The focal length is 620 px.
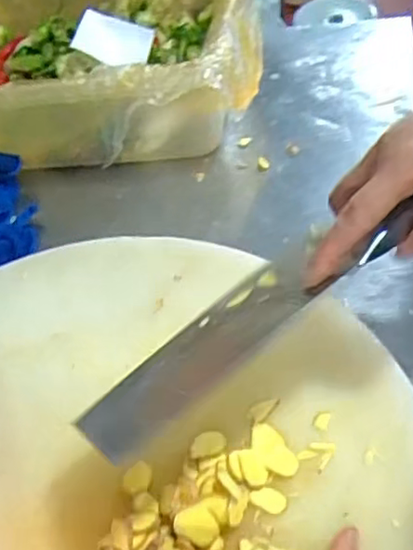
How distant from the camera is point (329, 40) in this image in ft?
2.719

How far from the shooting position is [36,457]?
1.397ft

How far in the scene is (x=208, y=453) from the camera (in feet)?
1.331

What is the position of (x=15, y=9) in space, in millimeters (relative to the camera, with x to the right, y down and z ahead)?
(-226, -307, 766)

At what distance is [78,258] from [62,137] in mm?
169

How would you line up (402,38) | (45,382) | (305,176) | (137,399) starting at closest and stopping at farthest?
(137,399) < (45,382) < (305,176) < (402,38)

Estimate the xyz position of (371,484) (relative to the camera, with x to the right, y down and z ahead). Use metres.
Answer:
(0.106, 0.135, 0.391)

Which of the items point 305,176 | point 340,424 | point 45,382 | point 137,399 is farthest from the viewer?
point 305,176

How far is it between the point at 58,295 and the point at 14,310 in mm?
39

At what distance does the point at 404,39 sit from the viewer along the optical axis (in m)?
0.892

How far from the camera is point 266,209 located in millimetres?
628

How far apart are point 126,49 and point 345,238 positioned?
0.477 metres

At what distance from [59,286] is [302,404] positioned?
22.8 centimetres

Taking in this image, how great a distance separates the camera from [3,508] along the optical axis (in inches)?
15.75

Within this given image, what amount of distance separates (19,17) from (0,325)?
44.4cm

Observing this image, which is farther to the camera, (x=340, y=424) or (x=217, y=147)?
(x=217, y=147)

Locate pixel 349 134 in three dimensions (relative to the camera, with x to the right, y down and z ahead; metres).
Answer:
(0.149, -0.145, 0.700)

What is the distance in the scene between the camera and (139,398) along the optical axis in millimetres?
358

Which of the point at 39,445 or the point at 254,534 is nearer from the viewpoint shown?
the point at 254,534

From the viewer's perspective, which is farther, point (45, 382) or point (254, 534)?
point (45, 382)

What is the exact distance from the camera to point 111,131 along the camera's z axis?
2.091 ft

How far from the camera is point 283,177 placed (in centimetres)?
65.8

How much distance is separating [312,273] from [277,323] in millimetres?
35
